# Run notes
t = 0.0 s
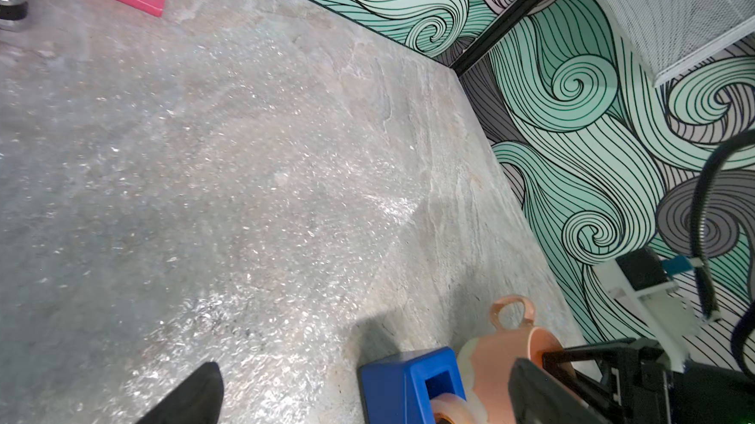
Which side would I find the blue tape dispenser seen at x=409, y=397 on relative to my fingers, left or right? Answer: right
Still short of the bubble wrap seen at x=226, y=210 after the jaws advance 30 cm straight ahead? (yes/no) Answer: No.
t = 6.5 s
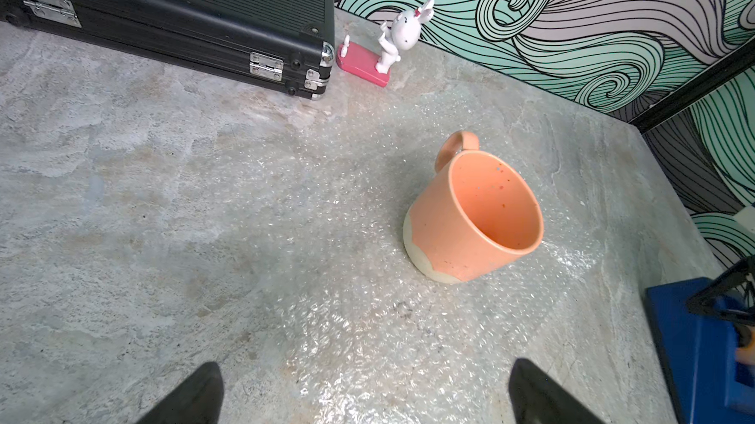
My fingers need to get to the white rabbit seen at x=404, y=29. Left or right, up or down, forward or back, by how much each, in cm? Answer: right 4; up 11; forward 32
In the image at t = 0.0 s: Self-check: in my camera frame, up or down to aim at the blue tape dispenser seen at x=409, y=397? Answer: down
